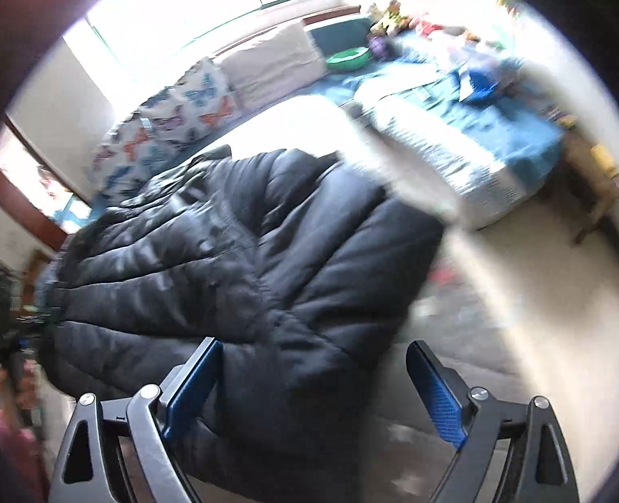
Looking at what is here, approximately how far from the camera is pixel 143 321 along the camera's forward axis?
0.126 m

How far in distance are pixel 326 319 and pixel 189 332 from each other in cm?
8.1

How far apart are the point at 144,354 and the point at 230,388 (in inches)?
2.54

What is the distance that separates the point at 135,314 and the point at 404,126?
0.983 metres

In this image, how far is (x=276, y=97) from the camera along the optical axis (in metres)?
1.491

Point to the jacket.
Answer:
(240, 258)

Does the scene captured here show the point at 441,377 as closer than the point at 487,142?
Yes

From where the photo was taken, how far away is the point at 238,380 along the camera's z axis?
98mm

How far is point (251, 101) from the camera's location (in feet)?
4.720

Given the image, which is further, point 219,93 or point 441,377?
point 219,93

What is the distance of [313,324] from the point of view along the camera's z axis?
0.352 ft

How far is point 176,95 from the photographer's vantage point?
3.866ft

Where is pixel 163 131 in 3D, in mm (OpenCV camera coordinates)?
(-971, -820, 1292)

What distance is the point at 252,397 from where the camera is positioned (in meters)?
0.092

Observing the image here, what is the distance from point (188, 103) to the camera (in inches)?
49.41

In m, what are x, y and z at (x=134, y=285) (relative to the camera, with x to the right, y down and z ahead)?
(-0.124, 0.021, 0.141)

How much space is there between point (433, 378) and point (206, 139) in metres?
1.793

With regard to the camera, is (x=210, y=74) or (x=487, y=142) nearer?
(x=487, y=142)
